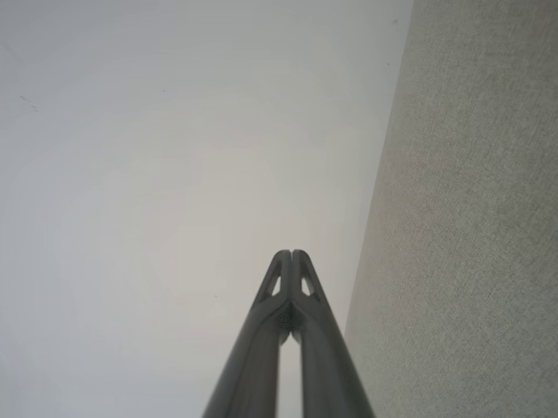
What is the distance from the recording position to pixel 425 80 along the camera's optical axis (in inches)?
10.17

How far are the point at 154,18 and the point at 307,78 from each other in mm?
256

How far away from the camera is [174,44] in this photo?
0.45 metres

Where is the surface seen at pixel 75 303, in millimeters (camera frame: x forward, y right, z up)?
(648, -460, -214)

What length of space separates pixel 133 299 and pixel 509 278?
0.70 m

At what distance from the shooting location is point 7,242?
0.57 m

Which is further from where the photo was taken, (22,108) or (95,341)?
(95,341)

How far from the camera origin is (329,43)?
47.1 cm

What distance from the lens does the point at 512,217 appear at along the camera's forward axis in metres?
0.15

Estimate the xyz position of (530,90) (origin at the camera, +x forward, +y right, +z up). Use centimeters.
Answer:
(14.0, 13.1, 6.2)

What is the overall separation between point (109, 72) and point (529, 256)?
57.2 cm

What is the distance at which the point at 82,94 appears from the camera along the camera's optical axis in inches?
18.59

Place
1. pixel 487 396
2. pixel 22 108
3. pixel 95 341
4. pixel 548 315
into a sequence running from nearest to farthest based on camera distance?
pixel 548 315 → pixel 487 396 → pixel 22 108 → pixel 95 341

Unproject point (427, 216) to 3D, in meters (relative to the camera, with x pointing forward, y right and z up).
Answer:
(0.246, 0.130, -0.007)

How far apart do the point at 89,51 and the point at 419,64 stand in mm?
481

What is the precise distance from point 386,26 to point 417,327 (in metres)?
0.47

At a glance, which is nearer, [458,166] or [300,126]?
[458,166]

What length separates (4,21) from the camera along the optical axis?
1.374ft

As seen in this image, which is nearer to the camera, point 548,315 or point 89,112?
point 548,315

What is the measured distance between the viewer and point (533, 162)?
139 mm

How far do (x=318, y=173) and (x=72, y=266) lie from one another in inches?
21.65

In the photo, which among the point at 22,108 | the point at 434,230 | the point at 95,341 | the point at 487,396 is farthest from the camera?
the point at 95,341

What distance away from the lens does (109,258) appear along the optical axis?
60.7 cm
